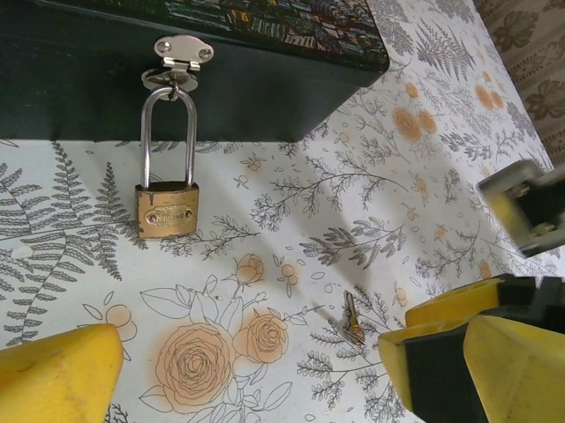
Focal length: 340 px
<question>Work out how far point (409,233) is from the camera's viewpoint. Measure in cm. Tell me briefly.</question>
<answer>It's 28.9 centimeters away.</answer>
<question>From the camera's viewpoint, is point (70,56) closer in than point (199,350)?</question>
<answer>Yes</answer>
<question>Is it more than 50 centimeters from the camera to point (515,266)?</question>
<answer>No</answer>
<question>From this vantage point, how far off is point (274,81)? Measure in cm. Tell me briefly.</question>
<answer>Around 17.0 centimeters.</answer>
